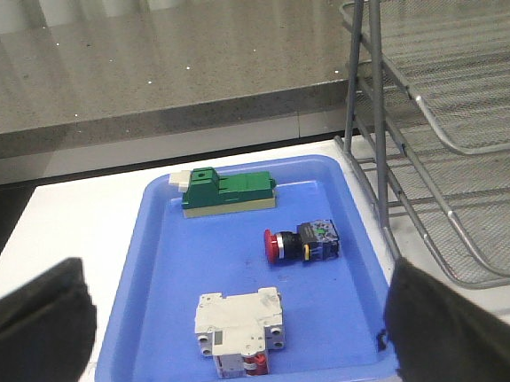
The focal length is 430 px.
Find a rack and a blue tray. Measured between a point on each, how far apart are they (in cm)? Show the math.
Rack: at (422, 44), depth ≈ 50.9 cm
Blue tray: at (182, 259), depth ≈ 49.8 cm
Gap across the image ≈ 37.2 cm
Depth gap = 50.9 - 49.8 = 1.1 cm
Distance = √(gap across the image² + depth gap²) = √(37.2² + 1.1²) = 37.2 cm
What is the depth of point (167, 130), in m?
0.644
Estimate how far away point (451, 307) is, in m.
0.077
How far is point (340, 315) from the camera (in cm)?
40.5
